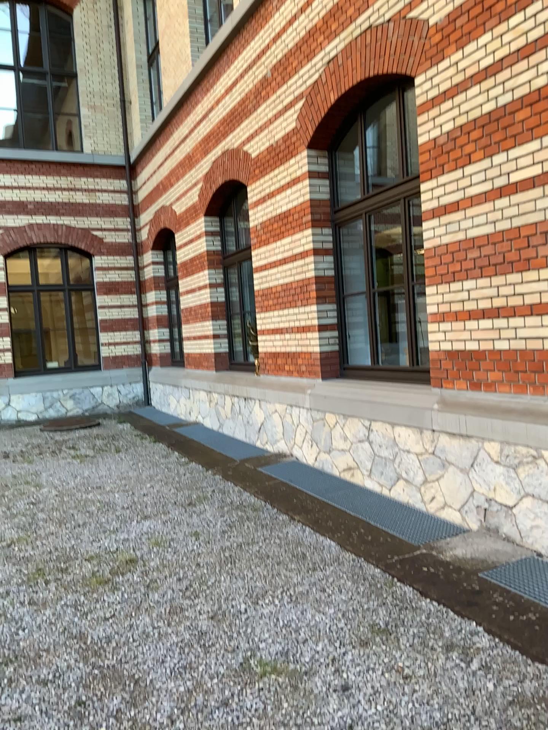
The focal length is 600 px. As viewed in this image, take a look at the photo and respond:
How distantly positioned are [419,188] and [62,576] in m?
3.67

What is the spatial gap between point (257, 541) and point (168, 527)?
794 mm

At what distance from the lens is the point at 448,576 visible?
11.4 ft

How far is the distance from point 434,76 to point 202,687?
4150 millimetres

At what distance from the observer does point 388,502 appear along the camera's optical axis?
192 inches

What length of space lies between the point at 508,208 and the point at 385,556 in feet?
7.68

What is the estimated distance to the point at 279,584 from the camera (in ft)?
11.7

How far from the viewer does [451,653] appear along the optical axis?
2725 millimetres

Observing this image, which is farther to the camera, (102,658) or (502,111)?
(502,111)

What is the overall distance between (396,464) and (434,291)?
1.47 m

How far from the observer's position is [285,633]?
9.84 feet

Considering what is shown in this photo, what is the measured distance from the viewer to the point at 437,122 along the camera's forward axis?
4359 millimetres

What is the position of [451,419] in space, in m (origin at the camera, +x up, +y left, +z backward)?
(-0.46, -1.31, -4.43)

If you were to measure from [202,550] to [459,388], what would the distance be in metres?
2.18

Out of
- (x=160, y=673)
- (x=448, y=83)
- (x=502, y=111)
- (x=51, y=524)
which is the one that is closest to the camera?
(x=160, y=673)

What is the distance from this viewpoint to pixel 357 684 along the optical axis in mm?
2547

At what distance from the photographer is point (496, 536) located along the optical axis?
3979mm

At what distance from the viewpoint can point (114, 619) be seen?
3271mm

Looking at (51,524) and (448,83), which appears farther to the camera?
(51,524)

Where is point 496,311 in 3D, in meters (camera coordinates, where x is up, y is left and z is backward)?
(0.30, -1.47, -3.98)

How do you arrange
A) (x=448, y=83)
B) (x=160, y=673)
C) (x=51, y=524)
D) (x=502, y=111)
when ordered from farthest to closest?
(x=51, y=524) > (x=448, y=83) > (x=502, y=111) > (x=160, y=673)

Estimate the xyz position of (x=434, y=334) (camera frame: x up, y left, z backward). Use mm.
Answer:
(180, -1238, -4641)
